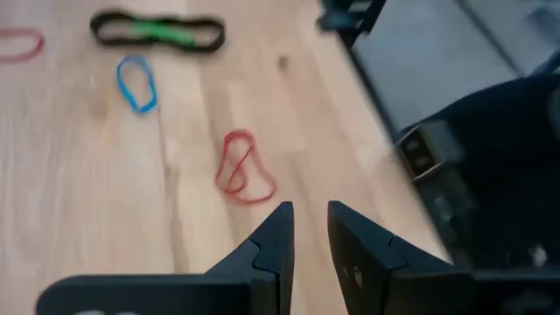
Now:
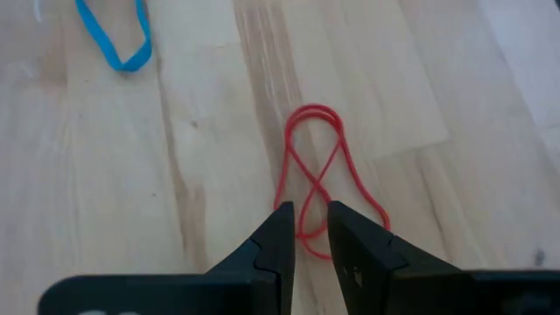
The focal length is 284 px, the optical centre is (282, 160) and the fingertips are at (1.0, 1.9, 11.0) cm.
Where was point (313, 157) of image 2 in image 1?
[238, 156]
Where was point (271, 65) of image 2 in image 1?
[217, 110]
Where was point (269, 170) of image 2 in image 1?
[214, 168]
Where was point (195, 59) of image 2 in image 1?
[178, 109]
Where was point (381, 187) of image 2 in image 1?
[274, 171]
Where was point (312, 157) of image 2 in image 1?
[237, 157]
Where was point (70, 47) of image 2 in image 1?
[110, 100]
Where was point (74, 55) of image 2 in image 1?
[112, 104]
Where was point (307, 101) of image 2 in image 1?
[237, 126]
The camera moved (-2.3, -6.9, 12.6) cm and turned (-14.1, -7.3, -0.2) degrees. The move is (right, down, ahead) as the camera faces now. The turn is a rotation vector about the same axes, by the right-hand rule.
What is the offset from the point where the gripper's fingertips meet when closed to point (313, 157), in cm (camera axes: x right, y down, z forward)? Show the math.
Same point in image 1: (238, 156)
Lens distortion: small
With the camera's turn undone = (238, 156) rotated by (14.1, 7.3, 0.2) degrees = (274, 85)
Parallax in y = 85 - 157 = -72 px
Pixels from centre = 85 - 160 = -75 px
Depth = (focal length × move down - pixels from centre × move ahead) / parallax = (284 × (-6.9) - (-75) × 12.6) / (-72) = (-1959.6 - (-945)) / (-72) = -1014.6 / (-72) = 14.1 cm
Right of the camera = (x - centre x) × depth / focal length = (313 - 282) × 14.1 / 284 = 1.5 cm
Down from the camera = (y - centre y) × depth / focal length = (157 - 160) × 14.1 / 284 = -0.1 cm
Offset = (right, down, depth) - fingertips = (1.5, -0.1, 14.1) - (1.0, 1.9, 11.0) = (0.5, -2.0, 3.1) cm
If I closed now, would that point be between the fingertips? no
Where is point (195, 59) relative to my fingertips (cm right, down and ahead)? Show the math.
Same point in image 1: (178, 109)
Lens distortion: small
With the camera's turn undone = (178, 109) rotated by (14.1, 7.3, 0.2) degrees = (212, 35)
Parallax in y = 35 - 59 = -24 px
Pixels from centre = 35 - 160 = -125 px
Depth = (focal length × move down - pixels from centre × move ahead) / parallax = (284 × (-6.9) - (-125) × 12.6) / (-24) = (-1959.6 - (-1575)) / (-24) = -384.6 / (-24) = 16.0 cm
Right of the camera = (x - centre x) × depth / focal length = (195 - 282) × 16.0 / 284 = -4.9 cm
Down from the camera = (y - centre y) × depth / focal length = (59 - 160) × 16.0 / 284 = -5.7 cm
Offset = (right, down, depth) - fingertips = (-4.9, -5.7, 16.0) - (1.0, 1.9, 11.0) = (-5.9, -7.6, 5.0) cm
If I closed now, would that point be between the fingertips? no
